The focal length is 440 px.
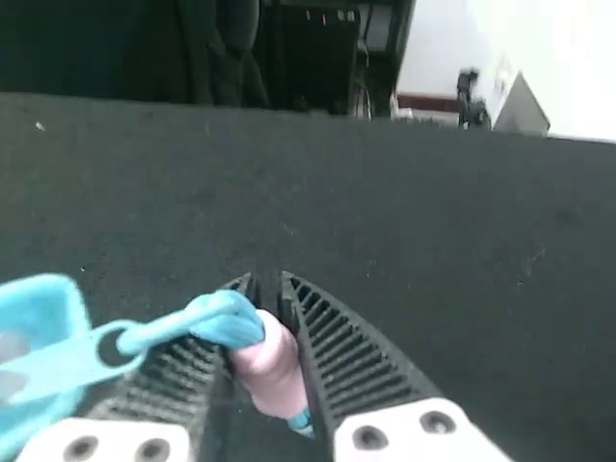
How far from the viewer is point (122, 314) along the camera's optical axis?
24.4 cm

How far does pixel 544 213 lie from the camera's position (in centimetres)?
30.1

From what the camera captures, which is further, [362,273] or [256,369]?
[362,273]

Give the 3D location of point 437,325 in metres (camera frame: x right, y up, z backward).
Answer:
(0.075, -0.054, -0.243)

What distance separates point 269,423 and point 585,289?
0.654 feet

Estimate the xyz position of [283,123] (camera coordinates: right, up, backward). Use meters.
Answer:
(-0.015, 0.087, -0.364)

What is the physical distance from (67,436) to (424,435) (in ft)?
0.208

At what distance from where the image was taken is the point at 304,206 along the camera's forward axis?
0.302 m

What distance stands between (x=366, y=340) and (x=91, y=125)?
33.5 centimetres

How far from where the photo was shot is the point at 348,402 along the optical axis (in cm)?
8.9

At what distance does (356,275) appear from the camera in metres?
0.264

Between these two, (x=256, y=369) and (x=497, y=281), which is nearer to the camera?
(x=256, y=369)

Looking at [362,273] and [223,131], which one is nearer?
[362,273]

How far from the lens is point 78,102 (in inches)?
14.98

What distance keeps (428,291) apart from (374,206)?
73 millimetres

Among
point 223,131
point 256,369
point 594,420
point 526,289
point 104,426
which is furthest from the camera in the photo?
point 223,131

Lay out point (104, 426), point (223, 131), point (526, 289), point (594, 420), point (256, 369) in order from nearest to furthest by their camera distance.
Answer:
point (104, 426) → point (256, 369) → point (594, 420) → point (526, 289) → point (223, 131)

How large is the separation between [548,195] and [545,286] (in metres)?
0.083

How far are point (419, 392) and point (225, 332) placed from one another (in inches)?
1.83

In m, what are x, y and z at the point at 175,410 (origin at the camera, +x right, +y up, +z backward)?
(-0.025, -0.036, -0.086)

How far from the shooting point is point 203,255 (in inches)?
10.71

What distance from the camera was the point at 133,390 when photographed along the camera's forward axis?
90 millimetres

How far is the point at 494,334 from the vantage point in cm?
24.0
